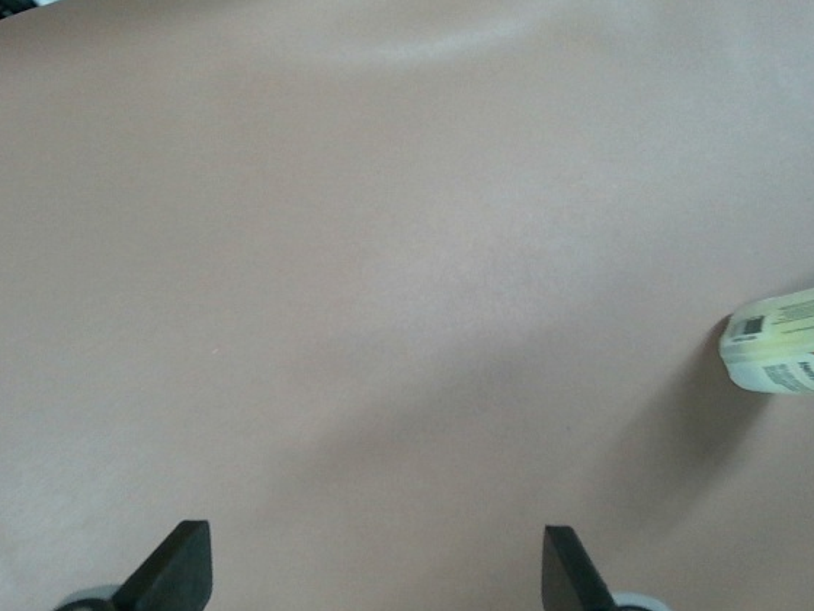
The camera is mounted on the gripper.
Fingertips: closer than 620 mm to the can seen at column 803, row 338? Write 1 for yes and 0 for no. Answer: 1
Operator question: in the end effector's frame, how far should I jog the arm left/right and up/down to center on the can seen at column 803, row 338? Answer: 276 mm to the right, 47 mm up
